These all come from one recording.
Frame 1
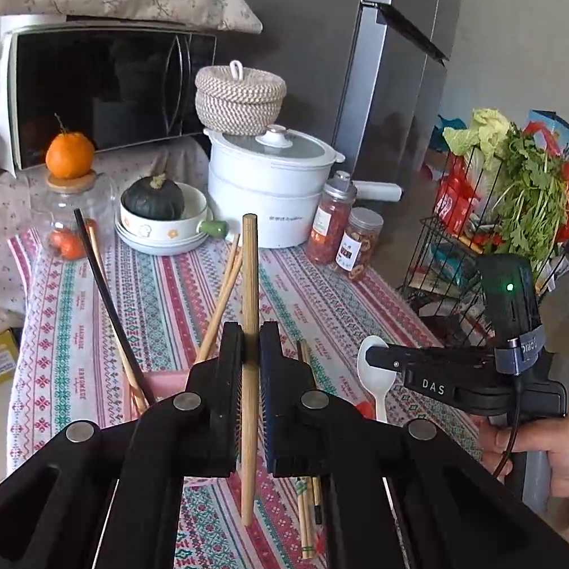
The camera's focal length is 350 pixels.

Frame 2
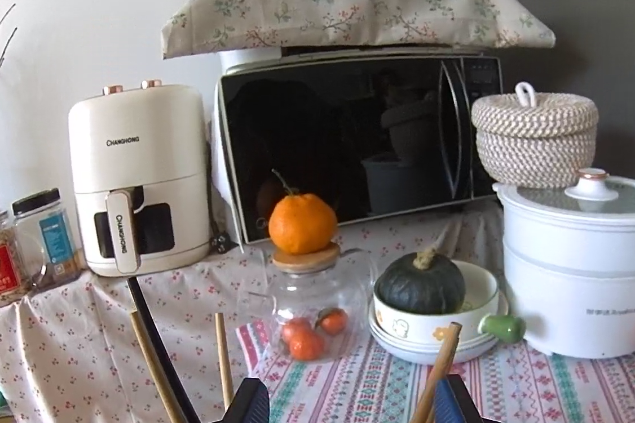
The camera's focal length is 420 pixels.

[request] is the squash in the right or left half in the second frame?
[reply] right
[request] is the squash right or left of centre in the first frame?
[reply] left
